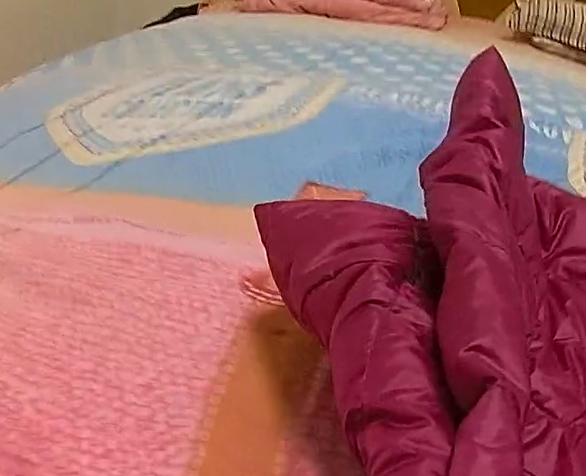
| the surface at (145, 71) to the surface at (135, 290) depth separation | 44.7 cm |
| depth at the surface at (496, 381) | 10.5 cm |
| the surface at (54, 340) depth (from camera) | 24.6 cm |
| farther item, the surface at (159, 219) vs the surface at (194, 388) | The surface at (159, 219) |
| viewer distance to the surface at (427, 98) | 63.2 cm |
| distance between the surface at (135, 290) and the surface at (145, 71) | 54.5 cm |
